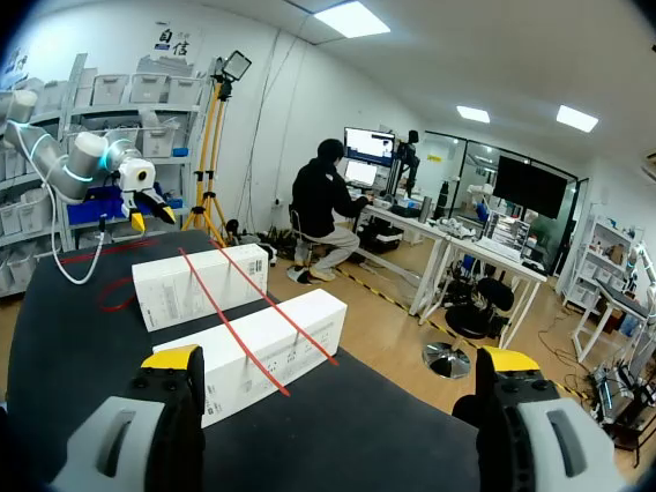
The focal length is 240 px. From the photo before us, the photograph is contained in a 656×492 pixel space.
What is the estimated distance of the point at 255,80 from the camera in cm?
215.5

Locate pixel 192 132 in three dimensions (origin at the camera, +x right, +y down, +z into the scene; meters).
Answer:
(-1.251, -1.029, 1.796)

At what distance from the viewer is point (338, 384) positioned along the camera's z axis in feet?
1.121

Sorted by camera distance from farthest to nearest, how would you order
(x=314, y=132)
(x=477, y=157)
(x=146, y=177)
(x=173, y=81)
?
(x=477, y=157) → (x=314, y=132) → (x=173, y=81) → (x=146, y=177)

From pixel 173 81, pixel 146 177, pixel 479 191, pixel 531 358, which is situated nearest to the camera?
pixel 146 177

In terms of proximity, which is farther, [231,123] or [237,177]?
[237,177]

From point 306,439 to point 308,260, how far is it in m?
2.046

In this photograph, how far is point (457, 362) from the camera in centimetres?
135.8

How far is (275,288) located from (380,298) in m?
0.919

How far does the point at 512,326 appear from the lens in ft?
5.814

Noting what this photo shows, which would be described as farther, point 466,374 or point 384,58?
point 384,58

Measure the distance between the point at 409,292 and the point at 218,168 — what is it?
234.2cm

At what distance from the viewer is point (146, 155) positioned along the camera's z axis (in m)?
1.314

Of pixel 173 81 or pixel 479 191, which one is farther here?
pixel 479 191

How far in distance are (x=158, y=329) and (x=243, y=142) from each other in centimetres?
249.5

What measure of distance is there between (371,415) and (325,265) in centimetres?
188.1

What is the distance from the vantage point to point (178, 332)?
1.204ft

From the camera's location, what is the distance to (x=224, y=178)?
7.893 feet

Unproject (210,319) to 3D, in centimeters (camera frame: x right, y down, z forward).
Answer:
(-23.1, 14.3, 42.4)

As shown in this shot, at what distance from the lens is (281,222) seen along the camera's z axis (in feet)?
10.635

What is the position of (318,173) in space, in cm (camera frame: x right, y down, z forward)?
(-7.6, -53.3, 174.6)

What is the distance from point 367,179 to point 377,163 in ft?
0.663

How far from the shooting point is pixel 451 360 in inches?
53.80
